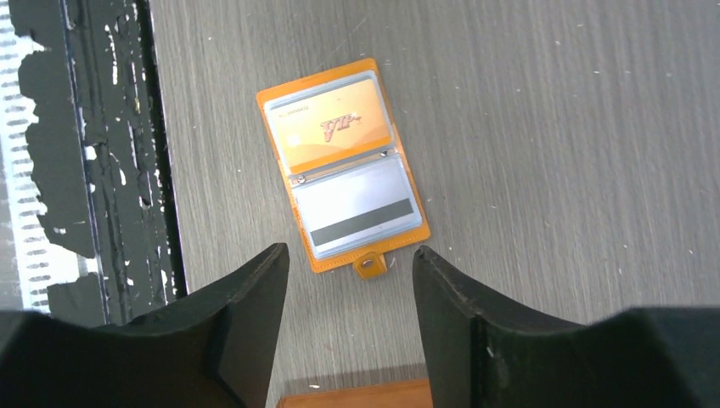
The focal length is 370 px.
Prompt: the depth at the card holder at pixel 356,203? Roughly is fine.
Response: 300 millimeters.

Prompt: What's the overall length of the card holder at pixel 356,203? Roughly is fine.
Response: 171 millimeters.

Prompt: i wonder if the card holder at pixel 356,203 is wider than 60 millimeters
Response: Yes.

